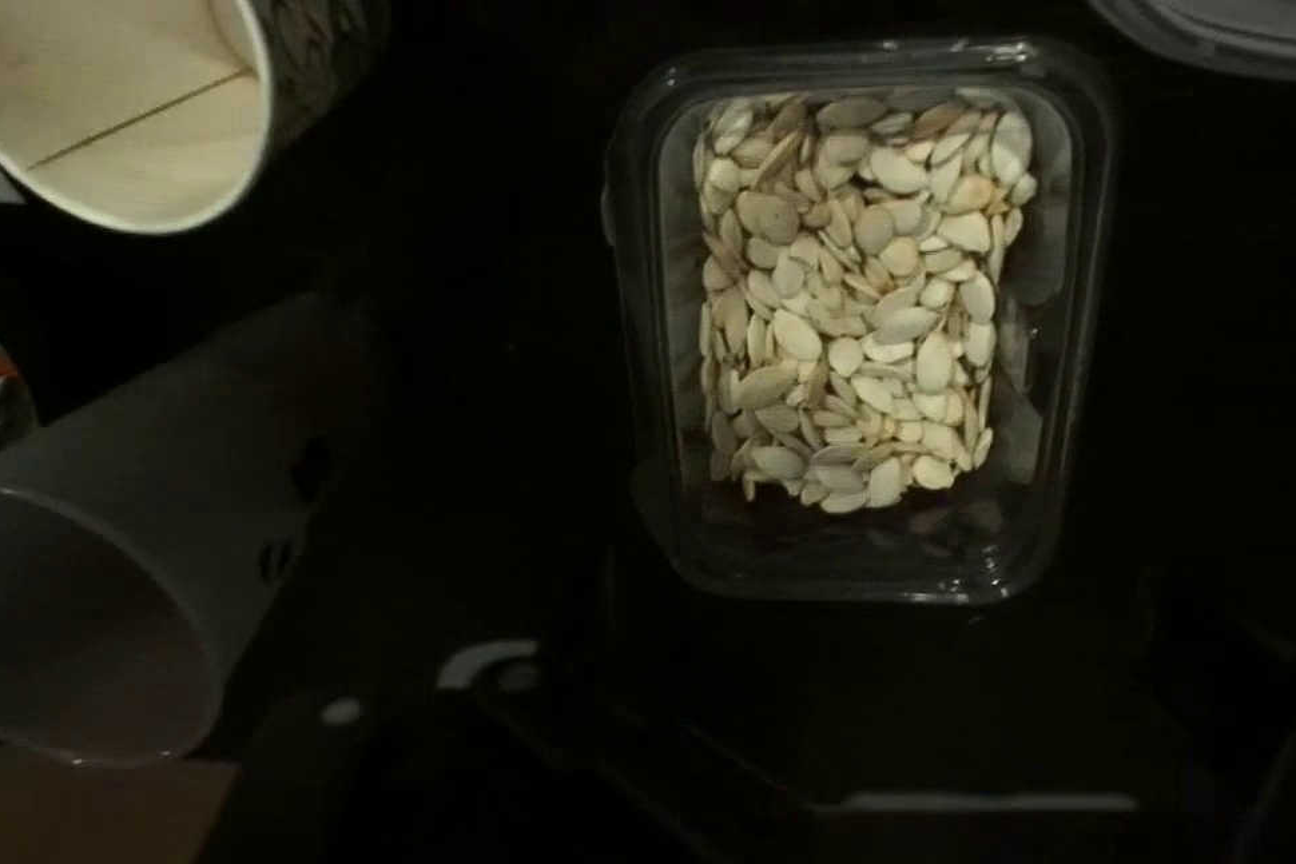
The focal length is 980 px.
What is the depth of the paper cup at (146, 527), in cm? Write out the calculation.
Physical size: about 8.9 cm
Edge pixels: (87, 408), (224, 684)
Size in pixels = sqrt((224 - 87)^2 + (684 - 408)^2) = 308 px
Distance from the camera = focal length * physical size / size in pixels = 980 * 8.9 / 308 = 28.3 cm
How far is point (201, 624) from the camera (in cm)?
25.4
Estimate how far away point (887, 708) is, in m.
0.476
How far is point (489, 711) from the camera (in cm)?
11.0
